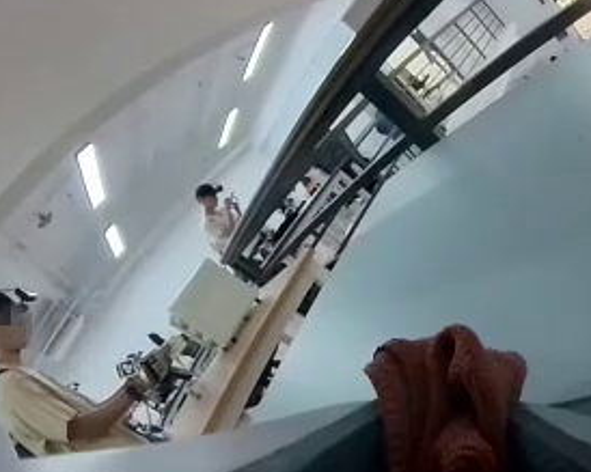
Query: Can you tell me whether the spot at pixel (408, 464) or the spot at pixel (516, 302) is closer to the camera?
Result: The spot at pixel (408, 464)
Query: Can you tell me whether the spot at pixel (568, 110) or the spot at pixel (182, 35) is closer to the camera?
Result: The spot at pixel (568, 110)
Query: Can you tell me whether the spot at pixel (454, 76) or the spot at pixel (464, 356) is closer to the camera?
Result: The spot at pixel (464, 356)
